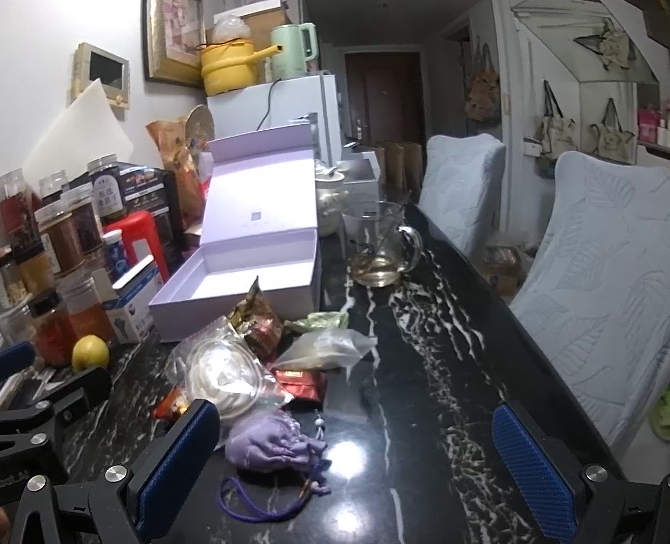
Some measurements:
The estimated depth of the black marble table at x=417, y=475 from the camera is two hundred two millimetres.
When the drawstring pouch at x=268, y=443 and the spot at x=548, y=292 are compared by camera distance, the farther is the spot at x=548, y=292.
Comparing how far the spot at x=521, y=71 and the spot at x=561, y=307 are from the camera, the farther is the spot at x=521, y=71.
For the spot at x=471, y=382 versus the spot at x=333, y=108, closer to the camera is the spot at x=471, y=382.
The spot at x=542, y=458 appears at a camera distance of sixty-five millimetres.
